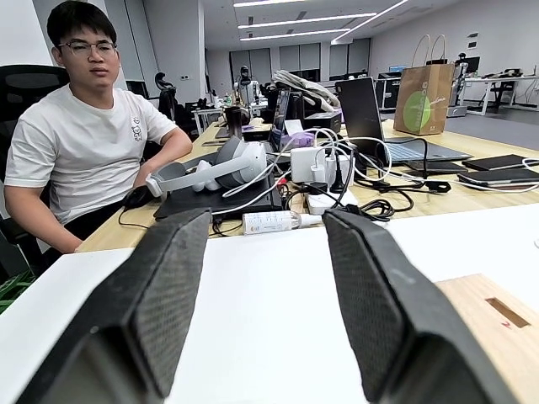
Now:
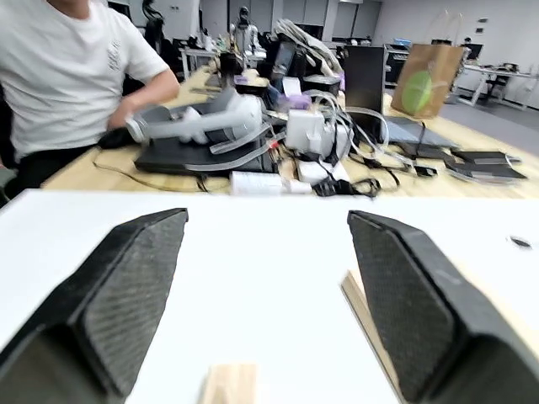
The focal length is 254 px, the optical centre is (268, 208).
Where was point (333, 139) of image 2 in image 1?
[335, 167]
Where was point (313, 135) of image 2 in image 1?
[316, 167]
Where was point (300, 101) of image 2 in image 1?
[303, 138]
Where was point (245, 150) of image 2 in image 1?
[255, 190]
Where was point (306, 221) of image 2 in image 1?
[318, 250]
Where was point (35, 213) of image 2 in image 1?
[67, 273]
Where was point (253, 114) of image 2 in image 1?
[257, 156]
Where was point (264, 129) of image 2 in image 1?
[268, 167]
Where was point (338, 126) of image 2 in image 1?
[338, 155]
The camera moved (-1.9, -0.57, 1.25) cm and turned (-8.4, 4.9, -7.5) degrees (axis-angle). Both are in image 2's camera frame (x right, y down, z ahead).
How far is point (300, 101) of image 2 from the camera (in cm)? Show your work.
Match in image 1: (303, 138)
Lens distortion: small
Corrected for the turn = (303, 138) rotated by (8.4, -4.9, 7.5) degrees = (294, 101)
Shift in x = 294 - 300 = -6 px, too small to triangulate
Depth by eye ~ 96.0 cm
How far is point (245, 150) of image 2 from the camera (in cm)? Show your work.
Match in image 1: (255, 190)
Lens distortion: small
Corrected for the turn = (255, 190) rotated by (8.4, -4.9, 7.5) degrees = (238, 149)
Shift in x = 238 - 245 = -7 px, too small to triangulate
Depth by eye ~ 55.0 cm
